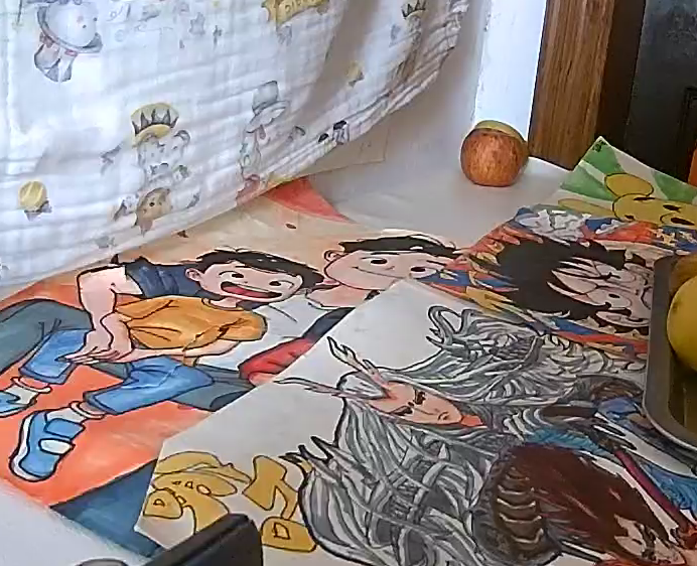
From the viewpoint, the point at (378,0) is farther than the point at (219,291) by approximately 0.149m.
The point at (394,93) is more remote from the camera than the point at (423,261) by 0.115m.
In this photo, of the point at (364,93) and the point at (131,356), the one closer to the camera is the point at (131,356).
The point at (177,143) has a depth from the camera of 0.396m.
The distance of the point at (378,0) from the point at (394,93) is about 0.082m.
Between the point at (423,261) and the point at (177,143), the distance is 0.185m.
